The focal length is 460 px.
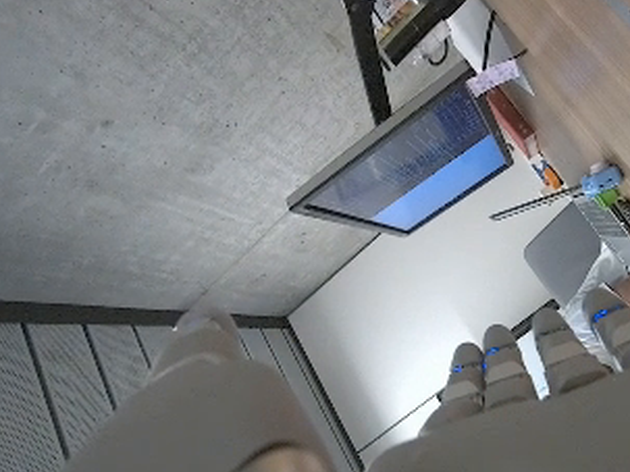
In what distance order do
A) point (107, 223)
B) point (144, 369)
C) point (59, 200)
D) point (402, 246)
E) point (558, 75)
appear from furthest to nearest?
point (402, 246) > point (144, 369) > point (107, 223) > point (59, 200) > point (558, 75)

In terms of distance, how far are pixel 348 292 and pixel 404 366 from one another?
54.4 centimetres

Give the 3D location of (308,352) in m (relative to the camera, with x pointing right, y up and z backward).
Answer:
(-0.020, -0.661, -2.820)

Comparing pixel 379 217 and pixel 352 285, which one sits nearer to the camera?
pixel 379 217

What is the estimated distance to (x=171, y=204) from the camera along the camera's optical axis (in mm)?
1733

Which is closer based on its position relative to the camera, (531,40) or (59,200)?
(531,40)

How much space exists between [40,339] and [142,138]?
2.471 ft

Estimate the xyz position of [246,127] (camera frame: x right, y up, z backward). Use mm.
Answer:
(-205, 317, -1625)

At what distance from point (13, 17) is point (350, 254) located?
6.252 ft

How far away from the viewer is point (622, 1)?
0.339 m

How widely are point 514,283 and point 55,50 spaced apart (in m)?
2.034

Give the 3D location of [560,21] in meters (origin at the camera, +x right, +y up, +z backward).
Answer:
(0.263, 0.210, -0.475)

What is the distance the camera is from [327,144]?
6.222ft

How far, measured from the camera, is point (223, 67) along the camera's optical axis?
1.421 meters

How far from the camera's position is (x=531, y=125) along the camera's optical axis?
1.181 metres

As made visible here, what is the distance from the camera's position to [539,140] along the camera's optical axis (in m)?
1.230

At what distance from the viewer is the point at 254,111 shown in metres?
1.590

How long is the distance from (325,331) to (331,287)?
0.247m

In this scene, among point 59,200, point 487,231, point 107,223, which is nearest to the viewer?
point 59,200

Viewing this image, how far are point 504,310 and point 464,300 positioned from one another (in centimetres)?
21.9

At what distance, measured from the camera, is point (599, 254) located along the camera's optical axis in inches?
60.95

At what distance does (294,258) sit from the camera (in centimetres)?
246.1

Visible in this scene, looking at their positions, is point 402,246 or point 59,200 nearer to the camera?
point 59,200
